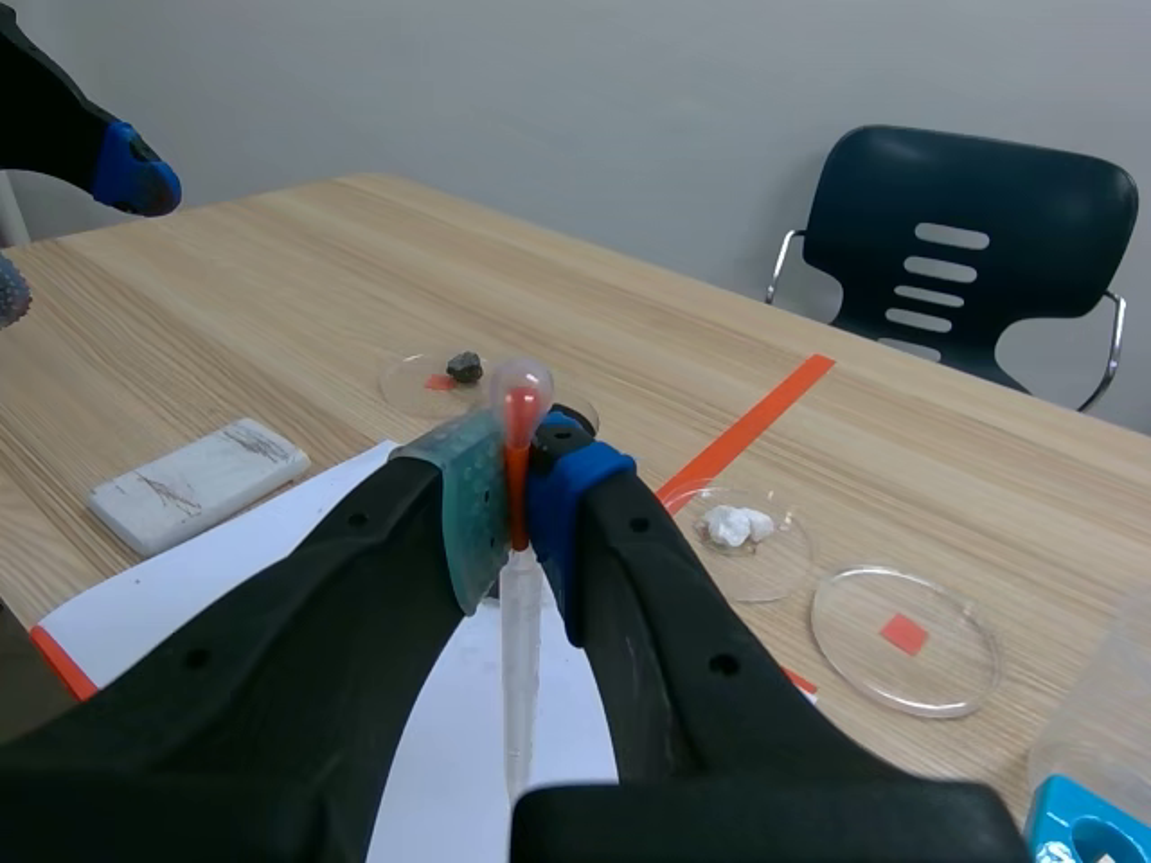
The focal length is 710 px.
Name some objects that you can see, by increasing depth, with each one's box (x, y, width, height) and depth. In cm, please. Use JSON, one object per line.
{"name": "blue plastic object", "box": [527, 412, 110, 233], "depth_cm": 10.5}
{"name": "blue plastic object", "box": [92, 122, 90, 94], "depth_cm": 25.0}
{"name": "white sheet of paper", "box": [40, 442, 575, 421], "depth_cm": 27.1}
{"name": "clear petri dish", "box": [811, 565, 191, 154], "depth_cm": 35.1}
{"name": "clear petri dish", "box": [664, 485, 149, 117], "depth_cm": 38.7}
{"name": "white cotton ball", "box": [701, 505, 51, 43], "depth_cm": 39.6}
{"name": "white cotton ball", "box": [743, 509, 32, 34], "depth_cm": 40.2}
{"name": "dark gray rock", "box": [446, 351, 38, 34], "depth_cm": 50.5}
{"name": "clear petri dish", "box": [379, 349, 108, 70], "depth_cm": 51.3}
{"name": "black chair", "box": [766, 126, 372, 284], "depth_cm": 113.0}

